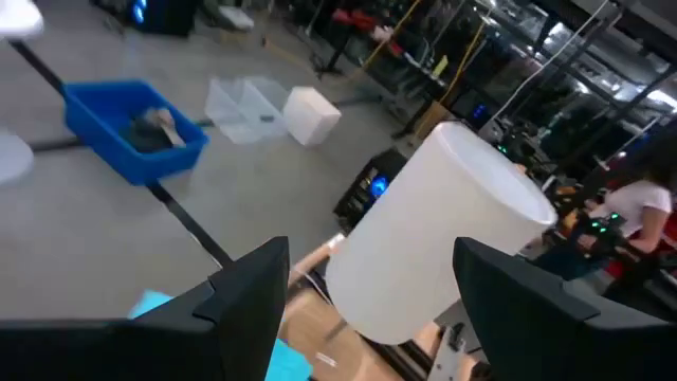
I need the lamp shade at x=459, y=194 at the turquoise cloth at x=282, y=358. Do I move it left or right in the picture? left
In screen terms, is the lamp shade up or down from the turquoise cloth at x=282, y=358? up
